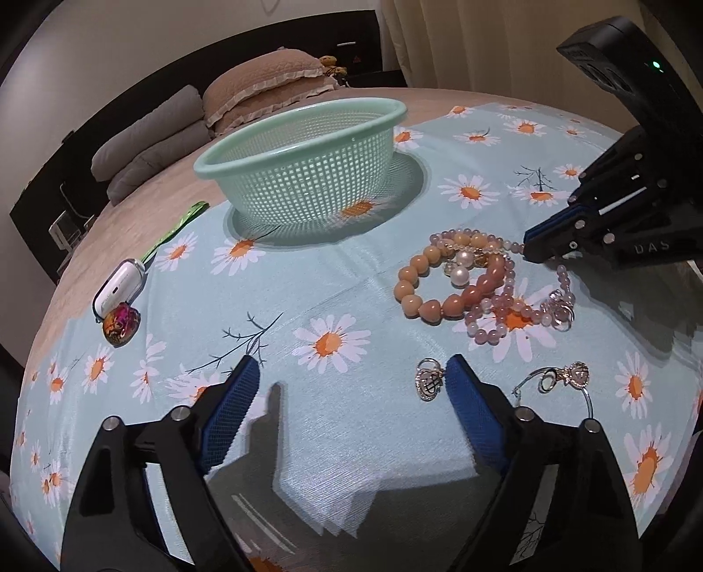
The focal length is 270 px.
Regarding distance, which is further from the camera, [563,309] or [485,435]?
[563,309]

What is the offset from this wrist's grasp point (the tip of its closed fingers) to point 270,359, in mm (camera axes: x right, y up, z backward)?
(-44, -5, -10)

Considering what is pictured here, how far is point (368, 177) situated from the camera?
0.205 m

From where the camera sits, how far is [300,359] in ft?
0.450

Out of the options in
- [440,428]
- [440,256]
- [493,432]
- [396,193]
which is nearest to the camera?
[493,432]

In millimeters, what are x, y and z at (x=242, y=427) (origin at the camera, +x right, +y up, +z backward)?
(-54, -70, -114)

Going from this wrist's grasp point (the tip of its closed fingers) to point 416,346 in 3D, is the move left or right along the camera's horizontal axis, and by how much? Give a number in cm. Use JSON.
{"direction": "right", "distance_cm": 3.3}

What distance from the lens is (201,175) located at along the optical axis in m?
0.176

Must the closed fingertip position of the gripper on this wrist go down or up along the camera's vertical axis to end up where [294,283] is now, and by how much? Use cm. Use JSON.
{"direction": "up", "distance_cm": 3.7}

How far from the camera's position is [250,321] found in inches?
6.42

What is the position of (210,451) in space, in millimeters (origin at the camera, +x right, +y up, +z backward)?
(-42, -49, -62)

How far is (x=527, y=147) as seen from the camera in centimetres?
25.2

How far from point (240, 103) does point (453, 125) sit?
117.7 cm

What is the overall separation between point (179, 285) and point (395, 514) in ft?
0.764

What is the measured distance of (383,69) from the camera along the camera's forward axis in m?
1.483

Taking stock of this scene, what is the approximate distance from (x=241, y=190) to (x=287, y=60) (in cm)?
135.5

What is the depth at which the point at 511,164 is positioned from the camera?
0.234 m

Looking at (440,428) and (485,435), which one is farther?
(440,428)

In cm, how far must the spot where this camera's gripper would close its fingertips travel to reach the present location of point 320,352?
1.7

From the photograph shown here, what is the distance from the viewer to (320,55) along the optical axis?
129.1cm

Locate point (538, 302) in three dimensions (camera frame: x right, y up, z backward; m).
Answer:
(0.105, -0.009, -0.124)

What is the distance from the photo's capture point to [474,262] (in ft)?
0.516

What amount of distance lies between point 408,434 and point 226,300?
5.86 inches

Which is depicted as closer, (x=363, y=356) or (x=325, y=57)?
(x=363, y=356)

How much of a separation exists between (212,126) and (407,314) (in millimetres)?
1386

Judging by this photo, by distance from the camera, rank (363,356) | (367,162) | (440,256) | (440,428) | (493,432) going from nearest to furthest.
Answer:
(493,432)
(440,428)
(363,356)
(440,256)
(367,162)

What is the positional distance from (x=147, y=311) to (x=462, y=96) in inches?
31.91
